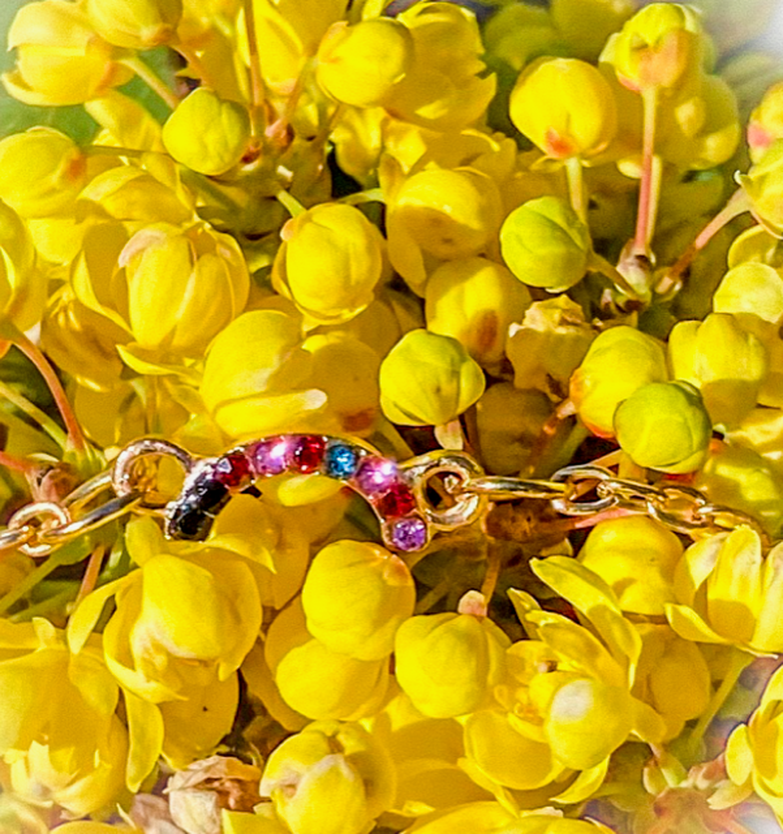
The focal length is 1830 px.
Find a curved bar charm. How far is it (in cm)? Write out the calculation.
Pixel: (301, 460)
Opposite edges: (186, 481), (413, 491)
Size in pixels = √((413 - 186)² + (491 - 481)²) = 227 px
Real size ≈ 1.1 cm
Distance = focal length · real size / size in pixels = 1830 · 1.1 / 227 = 8.9 cm
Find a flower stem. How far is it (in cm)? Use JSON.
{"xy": [648, 177], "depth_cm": 9.2}
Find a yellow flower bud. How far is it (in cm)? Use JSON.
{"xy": [185, 282], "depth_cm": 8.3}
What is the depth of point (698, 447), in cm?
8.4
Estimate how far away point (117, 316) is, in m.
0.086
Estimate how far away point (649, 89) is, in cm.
9.3
